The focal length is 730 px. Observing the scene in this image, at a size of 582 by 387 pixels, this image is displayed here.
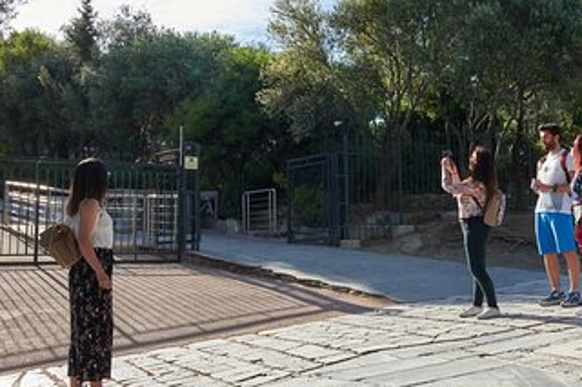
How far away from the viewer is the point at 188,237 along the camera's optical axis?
15871mm

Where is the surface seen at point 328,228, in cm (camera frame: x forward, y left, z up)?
(1596, -83, -74)

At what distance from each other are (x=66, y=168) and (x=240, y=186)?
7867mm

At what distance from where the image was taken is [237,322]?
24.5 ft

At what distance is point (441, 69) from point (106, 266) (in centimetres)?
1345

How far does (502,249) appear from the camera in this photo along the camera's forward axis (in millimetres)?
12727

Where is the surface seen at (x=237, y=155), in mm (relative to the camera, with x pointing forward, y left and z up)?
(22651, 1602, 1182)

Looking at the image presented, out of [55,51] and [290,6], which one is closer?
[290,6]

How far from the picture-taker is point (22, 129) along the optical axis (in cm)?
3753

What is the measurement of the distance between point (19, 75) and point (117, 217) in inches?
901

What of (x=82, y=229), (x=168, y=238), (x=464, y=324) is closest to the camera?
(x=82, y=229)

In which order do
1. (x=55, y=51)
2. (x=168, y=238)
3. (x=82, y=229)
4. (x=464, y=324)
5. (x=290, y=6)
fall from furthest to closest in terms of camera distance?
(x=55, y=51) → (x=290, y=6) → (x=168, y=238) → (x=464, y=324) → (x=82, y=229)

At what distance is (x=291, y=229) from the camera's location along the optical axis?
657 inches

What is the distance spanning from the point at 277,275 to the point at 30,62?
2952 cm

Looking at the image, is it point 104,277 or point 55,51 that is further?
point 55,51

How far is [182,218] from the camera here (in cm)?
1372

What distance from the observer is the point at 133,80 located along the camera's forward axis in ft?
94.0

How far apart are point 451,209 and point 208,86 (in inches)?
485

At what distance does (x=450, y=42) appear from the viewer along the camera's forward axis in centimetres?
1660

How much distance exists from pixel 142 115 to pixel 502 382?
26.5 metres

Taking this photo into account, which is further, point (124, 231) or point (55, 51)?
point (55, 51)

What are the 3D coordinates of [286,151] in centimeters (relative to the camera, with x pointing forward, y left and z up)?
(2257, 11, 130)

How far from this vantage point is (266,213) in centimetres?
2072
